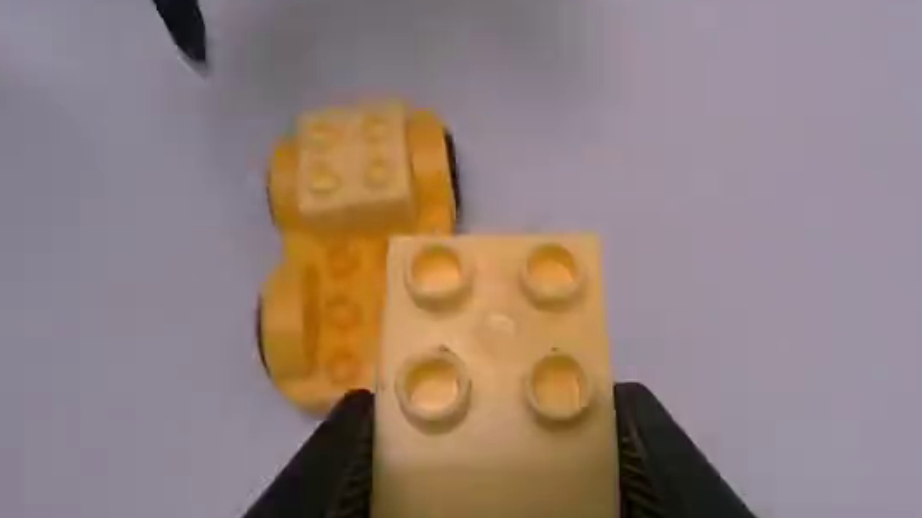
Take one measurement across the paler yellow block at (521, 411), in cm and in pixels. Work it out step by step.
Actual span ~ 3.0 cm
Opposite edges: (376, 411), (613, 411)
Apparent span = 613 - 376 = 237 px
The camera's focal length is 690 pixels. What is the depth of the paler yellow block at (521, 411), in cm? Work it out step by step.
Depth = focal length * actual span / apparent span = 690 * 3.0 / 237 = 8.7 cm
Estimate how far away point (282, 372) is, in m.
0.179
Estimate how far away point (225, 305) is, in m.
0.216
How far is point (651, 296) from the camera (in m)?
0.213
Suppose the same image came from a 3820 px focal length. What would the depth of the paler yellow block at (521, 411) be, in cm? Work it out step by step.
Depth = focal length * actual span / apparent span = 3820 * 3.0 / 237 = 48.4 cm
